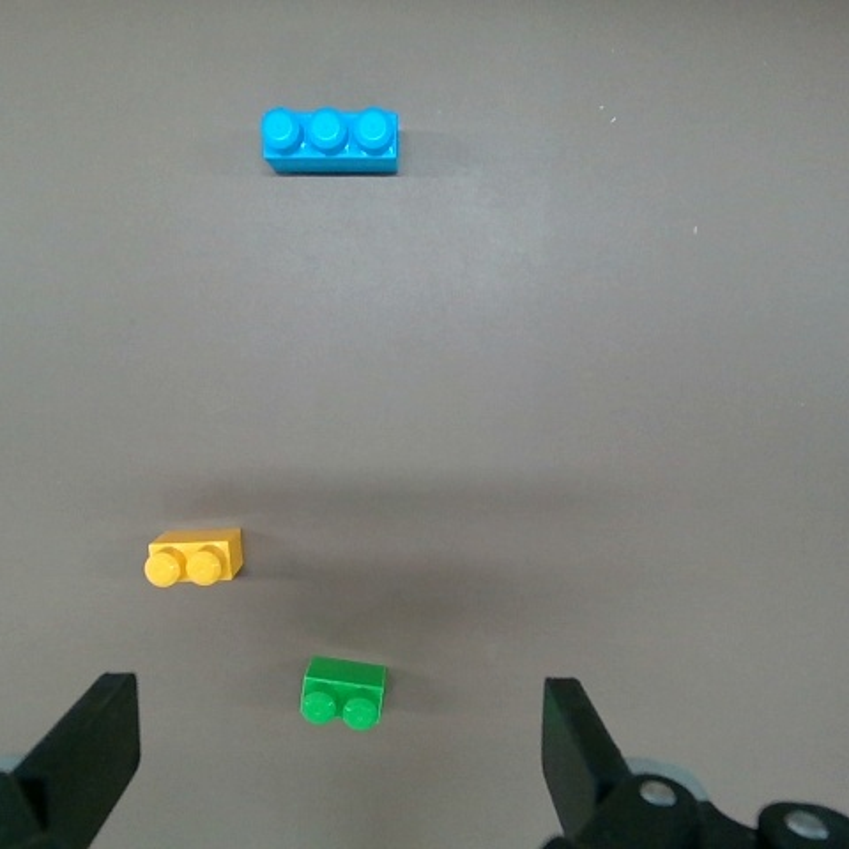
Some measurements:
How far forward of the tool tip is the blue brick at (329, 140), along the tool axis?
(A) 15 cm
(B) 7 cm
(C) 32 cm
(D) 3 cm
C
what's the forward distance to the green brick at (345, 692) from the fingertips along the gripper's axis
(A) 21 cm
(B) 35 cm
B
Is the blue brick at (329, 140) positioned to the left or right of the gripper in this frame?
(A) left
(B) right
A
Would the gripper have to move left or right to meet the yellow block?
(A) left
(B) right
A
How much approach distance remains between the fingertips and the yellow block?
(A) 33 cm
(B) 84 cm
(C) 53 cm
A
